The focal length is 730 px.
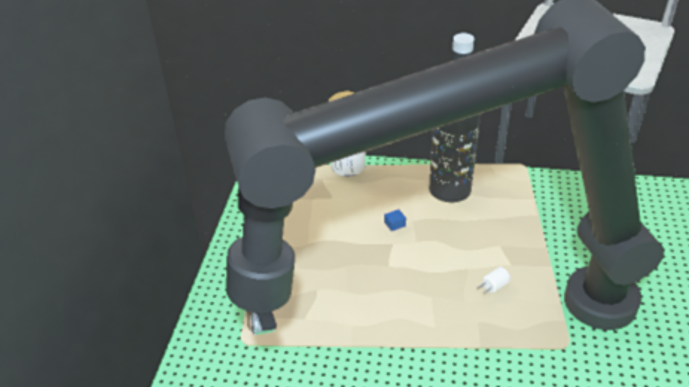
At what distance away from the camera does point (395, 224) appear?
4.042ft

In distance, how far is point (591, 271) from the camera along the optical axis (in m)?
1.055

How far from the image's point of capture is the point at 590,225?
1.026 meters

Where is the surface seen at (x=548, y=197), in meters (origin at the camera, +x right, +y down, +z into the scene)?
(0.359, 0.007, 1.301)

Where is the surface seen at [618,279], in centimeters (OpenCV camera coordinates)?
(37.3, 11.7, 100.6)

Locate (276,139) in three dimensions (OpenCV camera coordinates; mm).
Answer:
(-68, -54, 720)

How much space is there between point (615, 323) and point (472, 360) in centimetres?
21.5

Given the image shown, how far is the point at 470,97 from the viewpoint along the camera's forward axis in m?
0.755

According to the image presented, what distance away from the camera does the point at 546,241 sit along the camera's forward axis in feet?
3.994

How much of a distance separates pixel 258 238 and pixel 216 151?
1.974m

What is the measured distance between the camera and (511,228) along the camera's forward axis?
4.066ft

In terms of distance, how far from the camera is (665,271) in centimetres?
116.1

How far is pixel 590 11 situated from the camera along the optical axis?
769 millimetres

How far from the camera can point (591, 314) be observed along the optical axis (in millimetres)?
1061

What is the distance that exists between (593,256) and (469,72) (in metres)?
0.426
